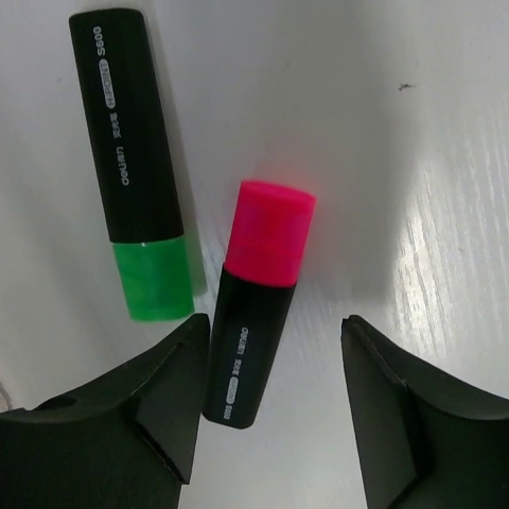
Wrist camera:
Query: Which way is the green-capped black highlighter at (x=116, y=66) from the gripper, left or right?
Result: From what I can see, left.
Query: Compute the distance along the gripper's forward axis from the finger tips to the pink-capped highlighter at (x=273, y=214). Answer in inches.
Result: Roughly 0.7 inches.
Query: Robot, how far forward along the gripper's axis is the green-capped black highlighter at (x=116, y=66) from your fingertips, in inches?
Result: Around 1.8 inches forward.
